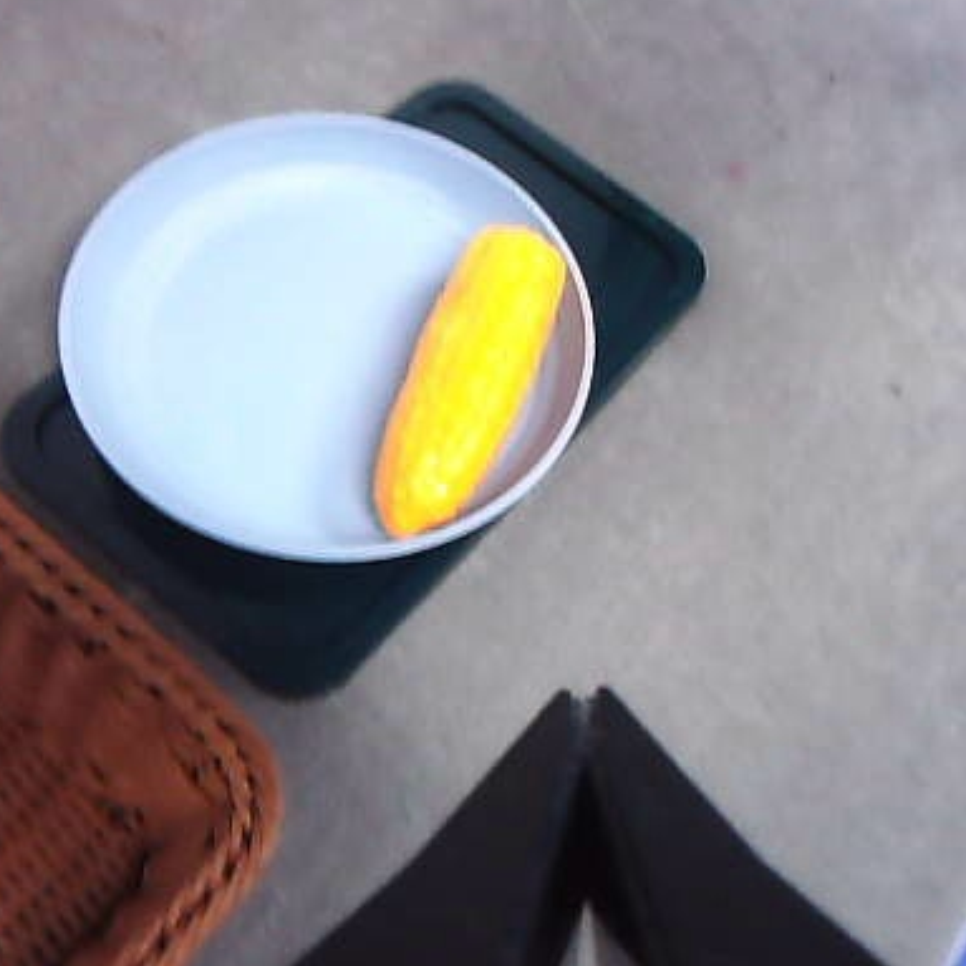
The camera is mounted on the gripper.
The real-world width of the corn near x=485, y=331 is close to 4.7 centimetres.
